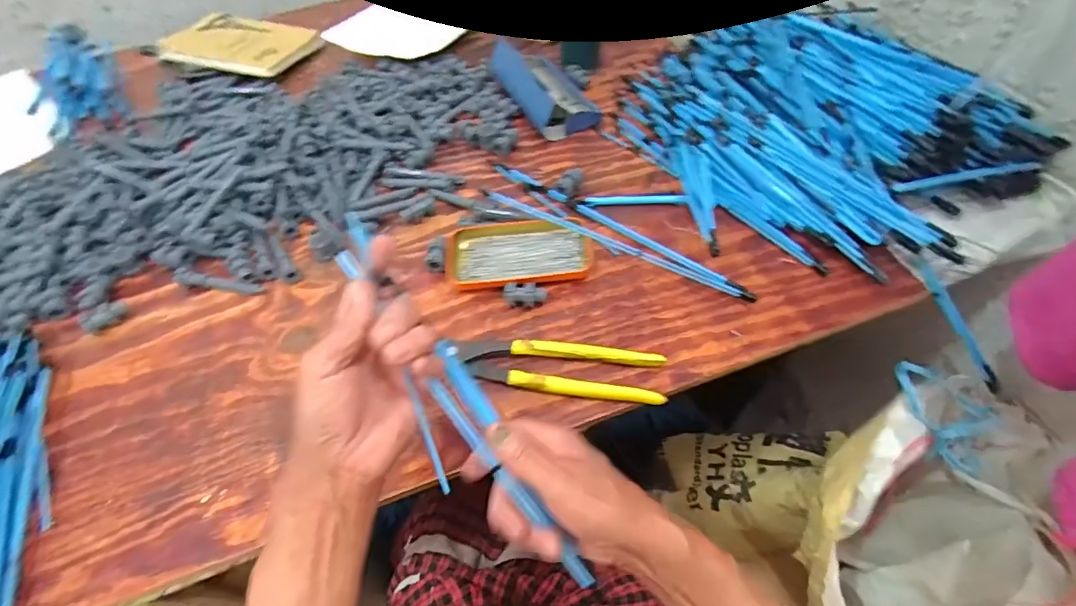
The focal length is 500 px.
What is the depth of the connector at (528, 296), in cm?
48.7
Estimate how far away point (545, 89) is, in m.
0.64
